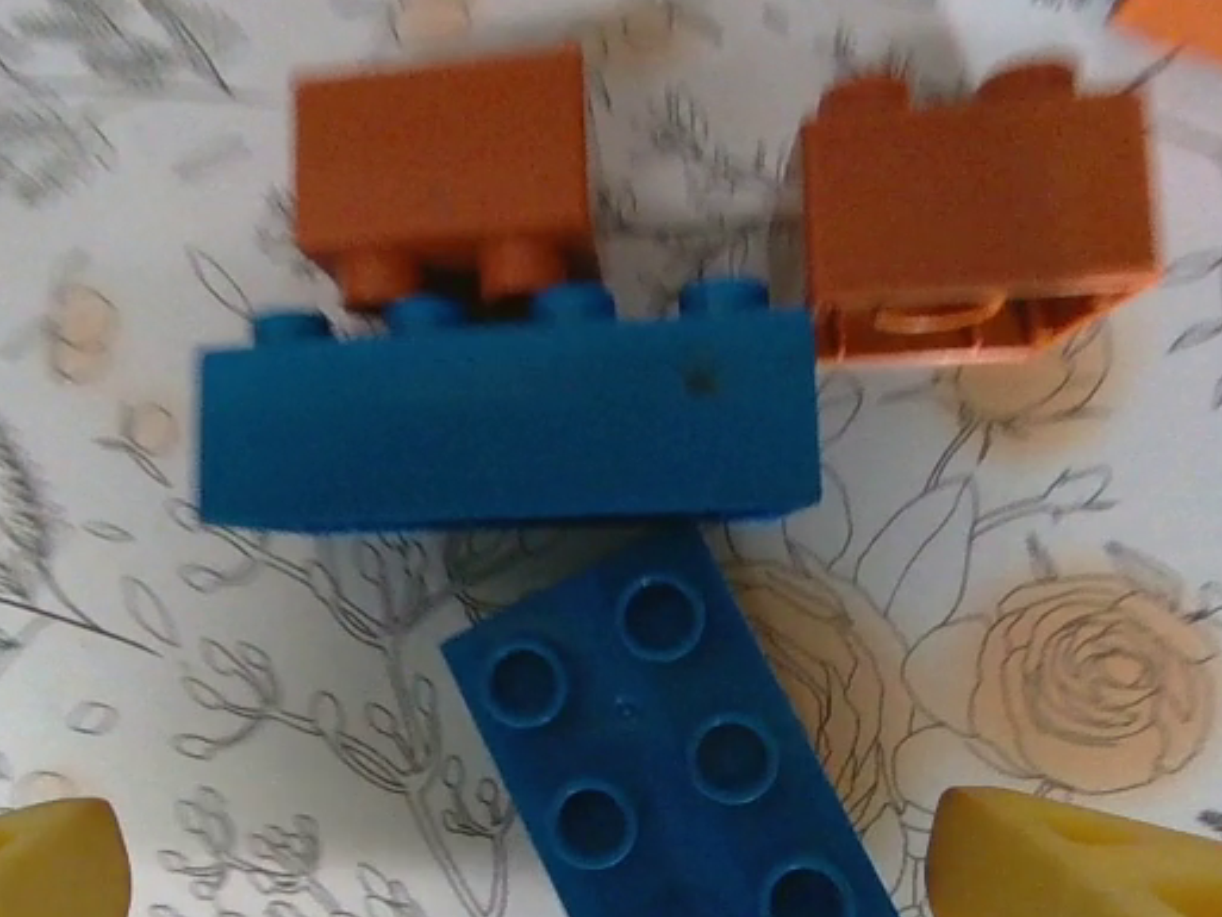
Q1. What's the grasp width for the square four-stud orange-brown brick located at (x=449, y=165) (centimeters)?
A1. Around 2.1 cm.

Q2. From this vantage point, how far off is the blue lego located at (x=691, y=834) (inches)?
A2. Around 3.8 in.

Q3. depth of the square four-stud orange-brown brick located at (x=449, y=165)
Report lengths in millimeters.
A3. Around 95 mm.

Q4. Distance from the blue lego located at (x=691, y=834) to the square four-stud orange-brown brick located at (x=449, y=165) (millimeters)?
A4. Around 74 mm.

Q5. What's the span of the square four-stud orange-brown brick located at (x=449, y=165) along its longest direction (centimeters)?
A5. Around 3.1 cm.

